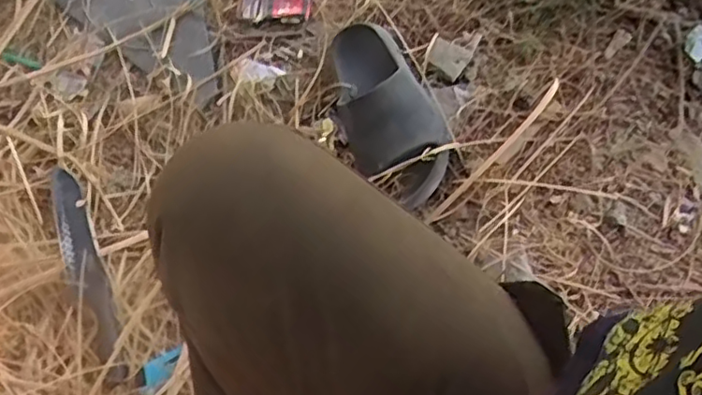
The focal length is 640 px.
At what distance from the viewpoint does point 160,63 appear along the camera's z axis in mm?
890

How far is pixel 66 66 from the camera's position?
0.908 m

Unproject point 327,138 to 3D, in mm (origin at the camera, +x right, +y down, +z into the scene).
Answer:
(-32, -78, 852)

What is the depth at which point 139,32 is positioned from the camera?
905mm

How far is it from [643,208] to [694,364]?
608 mm

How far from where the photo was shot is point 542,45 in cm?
84.3

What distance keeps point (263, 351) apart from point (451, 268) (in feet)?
0.409

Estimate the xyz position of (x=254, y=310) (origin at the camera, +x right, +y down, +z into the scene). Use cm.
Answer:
(-5.6, 6.6, 37.0)

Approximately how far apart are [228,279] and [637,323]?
21.6 cm

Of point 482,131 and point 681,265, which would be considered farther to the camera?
point 482,131

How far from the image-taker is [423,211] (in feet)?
2.645

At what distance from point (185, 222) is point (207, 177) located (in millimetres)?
29

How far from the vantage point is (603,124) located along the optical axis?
0.802 metres

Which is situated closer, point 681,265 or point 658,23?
point 681,265

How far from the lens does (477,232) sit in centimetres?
78.1

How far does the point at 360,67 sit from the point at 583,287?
40.4 cm

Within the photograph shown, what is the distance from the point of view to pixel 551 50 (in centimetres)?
84.2

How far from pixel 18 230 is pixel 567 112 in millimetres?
718

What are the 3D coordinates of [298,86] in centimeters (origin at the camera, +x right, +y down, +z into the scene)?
(-7.3, -15.4, 88.0)

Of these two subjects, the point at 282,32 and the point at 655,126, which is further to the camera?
the point at 282,32

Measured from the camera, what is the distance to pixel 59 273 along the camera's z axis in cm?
77.8
